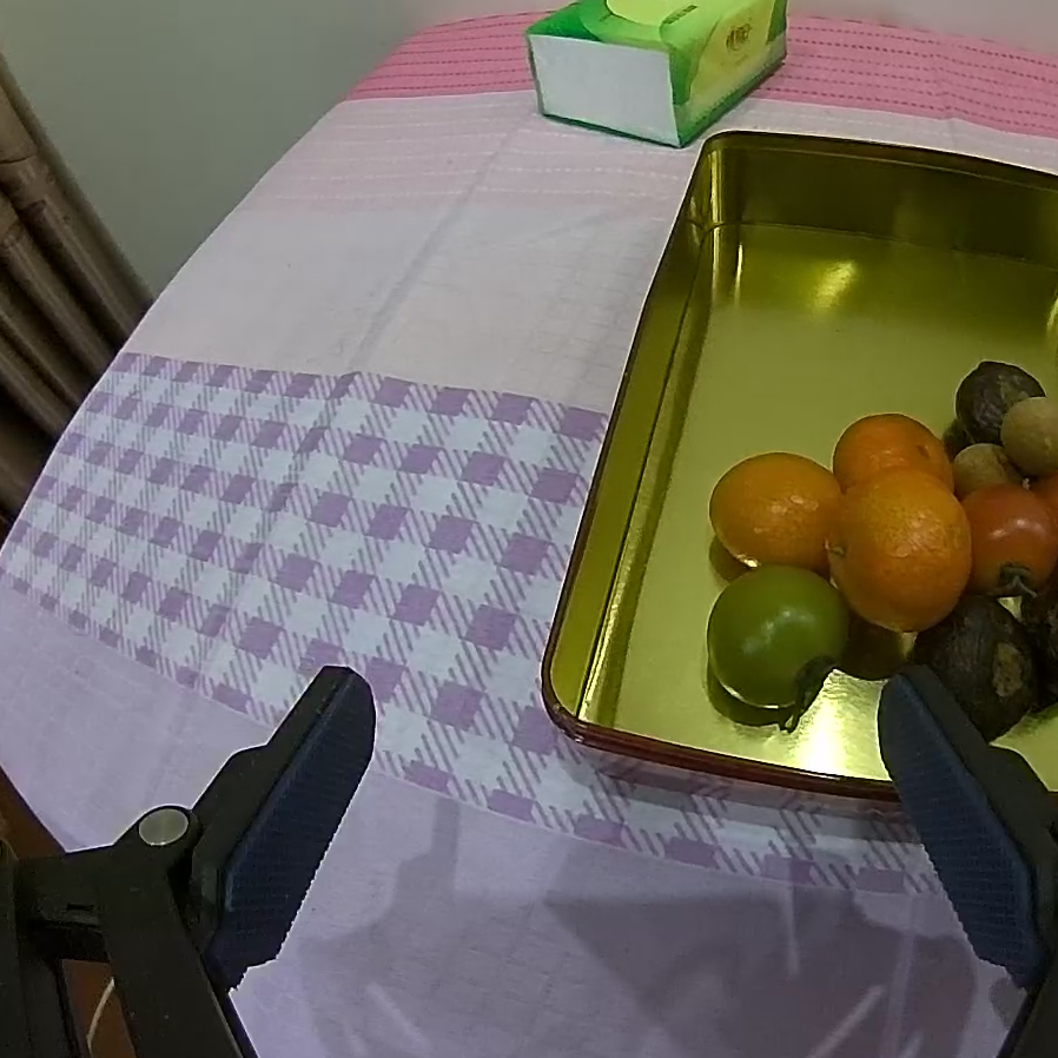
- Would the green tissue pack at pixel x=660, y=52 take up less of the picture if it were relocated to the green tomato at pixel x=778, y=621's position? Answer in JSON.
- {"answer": "no"}
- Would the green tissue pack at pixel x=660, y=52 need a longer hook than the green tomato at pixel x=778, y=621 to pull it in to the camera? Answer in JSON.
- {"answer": "yes"}
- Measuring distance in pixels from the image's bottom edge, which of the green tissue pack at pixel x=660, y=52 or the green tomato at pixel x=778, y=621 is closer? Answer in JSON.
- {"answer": "the green tomato"}
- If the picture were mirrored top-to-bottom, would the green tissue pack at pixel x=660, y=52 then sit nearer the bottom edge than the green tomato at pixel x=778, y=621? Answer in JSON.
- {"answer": "yes"}
